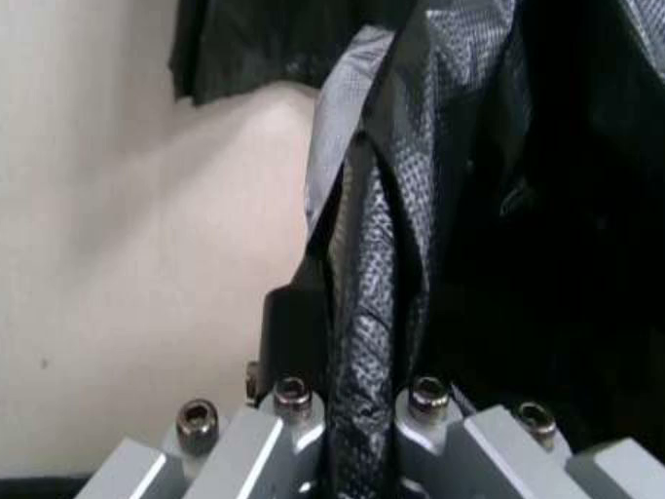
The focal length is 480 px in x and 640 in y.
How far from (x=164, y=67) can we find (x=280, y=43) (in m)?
0.074

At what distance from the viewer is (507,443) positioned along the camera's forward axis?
84 mm

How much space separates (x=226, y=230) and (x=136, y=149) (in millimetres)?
82

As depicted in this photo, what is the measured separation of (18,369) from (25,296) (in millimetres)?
60

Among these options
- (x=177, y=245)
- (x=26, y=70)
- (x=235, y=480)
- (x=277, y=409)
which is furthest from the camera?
(x=177, y=245)

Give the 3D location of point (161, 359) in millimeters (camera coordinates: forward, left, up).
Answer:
(401, 150, -72)

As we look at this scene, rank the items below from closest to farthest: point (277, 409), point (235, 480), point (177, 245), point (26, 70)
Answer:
point (235, 480) → point (277, 409) → point (26, 70) → point (177, 245)

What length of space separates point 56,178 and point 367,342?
27.6 cm

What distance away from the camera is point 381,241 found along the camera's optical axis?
109 millimetres

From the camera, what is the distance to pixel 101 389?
0.395m

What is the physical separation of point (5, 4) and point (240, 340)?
25.8cm

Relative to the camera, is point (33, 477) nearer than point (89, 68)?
No

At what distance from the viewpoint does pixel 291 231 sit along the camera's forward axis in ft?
1.254

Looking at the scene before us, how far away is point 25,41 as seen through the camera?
0.253 meters

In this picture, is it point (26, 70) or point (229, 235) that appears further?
point (229, 235)

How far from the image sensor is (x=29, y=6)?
24.5 cm

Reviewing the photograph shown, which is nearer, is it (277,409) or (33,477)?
(277,409)

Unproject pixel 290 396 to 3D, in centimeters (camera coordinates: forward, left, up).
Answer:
(10.0, 0.9, -2.3)

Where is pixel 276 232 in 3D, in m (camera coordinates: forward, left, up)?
(0.378, 0.046, 0.010)

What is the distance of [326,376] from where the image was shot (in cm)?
10.7

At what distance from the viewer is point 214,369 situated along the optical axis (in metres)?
0.428

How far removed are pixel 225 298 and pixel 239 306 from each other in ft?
0.047

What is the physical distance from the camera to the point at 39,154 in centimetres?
28.7
